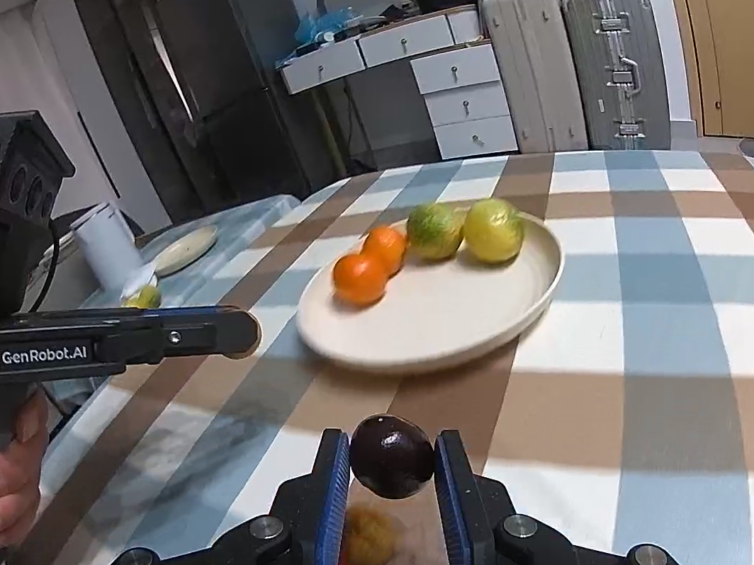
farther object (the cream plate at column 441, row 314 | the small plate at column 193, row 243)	small plate
